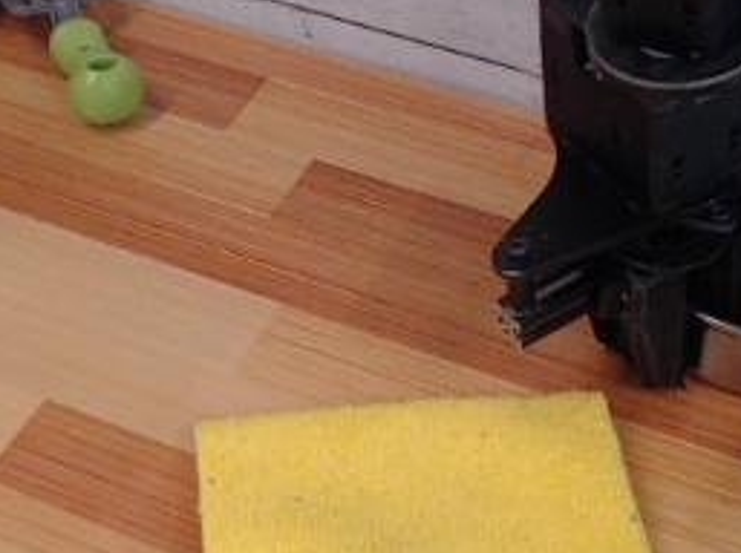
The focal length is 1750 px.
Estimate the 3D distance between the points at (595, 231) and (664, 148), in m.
0.028
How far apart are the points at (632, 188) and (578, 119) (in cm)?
2.3
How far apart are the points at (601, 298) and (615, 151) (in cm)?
3.8
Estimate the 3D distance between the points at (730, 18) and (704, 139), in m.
0.036
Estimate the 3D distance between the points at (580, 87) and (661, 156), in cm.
3.0
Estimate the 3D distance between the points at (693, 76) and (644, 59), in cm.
1.2
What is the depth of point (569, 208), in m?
0.422
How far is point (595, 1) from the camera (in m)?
0.404
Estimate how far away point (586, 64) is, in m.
0.409
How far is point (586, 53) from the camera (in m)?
0.406
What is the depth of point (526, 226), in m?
0.421
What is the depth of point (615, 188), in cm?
42.4
